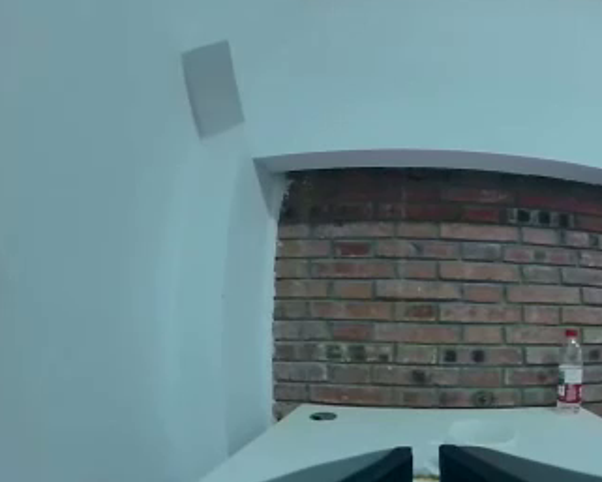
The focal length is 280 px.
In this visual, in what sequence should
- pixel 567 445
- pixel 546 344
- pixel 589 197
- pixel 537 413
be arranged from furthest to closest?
pixel 589 197, pixel 546 344, pixel 537 413, pixel 567 445

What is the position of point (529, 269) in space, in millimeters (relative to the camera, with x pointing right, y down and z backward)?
(609, 48, -602)

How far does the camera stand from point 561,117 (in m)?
0.551

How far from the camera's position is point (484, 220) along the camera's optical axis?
2.263 ft

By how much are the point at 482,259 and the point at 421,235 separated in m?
0.188

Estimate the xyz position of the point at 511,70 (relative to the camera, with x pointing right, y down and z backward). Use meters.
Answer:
(0.526, -0.530, -0.632)

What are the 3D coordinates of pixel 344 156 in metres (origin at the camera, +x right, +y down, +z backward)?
(0.105, -0.225, -0.770)

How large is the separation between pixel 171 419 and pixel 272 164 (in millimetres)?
700

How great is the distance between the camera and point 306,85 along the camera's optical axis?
83.0 cm

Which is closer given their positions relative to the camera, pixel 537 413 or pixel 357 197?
pixel 537 413

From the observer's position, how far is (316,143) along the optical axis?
2.526 feet

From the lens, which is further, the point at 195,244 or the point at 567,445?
the point at 195,244

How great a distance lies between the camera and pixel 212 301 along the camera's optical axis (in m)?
0.687

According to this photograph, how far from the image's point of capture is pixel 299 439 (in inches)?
19.16

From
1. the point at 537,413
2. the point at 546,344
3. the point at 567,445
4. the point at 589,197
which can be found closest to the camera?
the point at 567,445

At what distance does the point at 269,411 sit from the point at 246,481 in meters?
0.427

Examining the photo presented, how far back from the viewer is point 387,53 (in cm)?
77.1

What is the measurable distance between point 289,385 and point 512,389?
63.2 cm

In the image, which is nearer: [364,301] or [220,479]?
[220,479]

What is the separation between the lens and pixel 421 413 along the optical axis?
0.571 metres

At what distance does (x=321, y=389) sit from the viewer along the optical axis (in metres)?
0.719

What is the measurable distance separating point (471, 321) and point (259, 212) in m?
0.660

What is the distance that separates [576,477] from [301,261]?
2.705 feet
